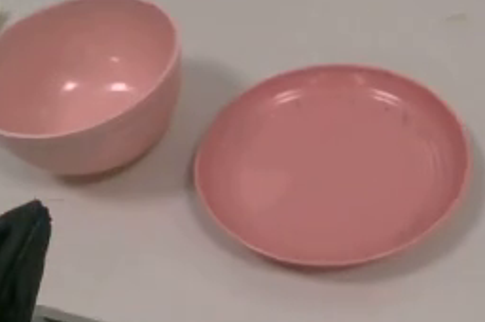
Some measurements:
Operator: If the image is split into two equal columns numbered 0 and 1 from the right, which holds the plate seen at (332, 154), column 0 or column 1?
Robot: column 0
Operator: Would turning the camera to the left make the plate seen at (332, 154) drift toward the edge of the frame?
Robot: yes
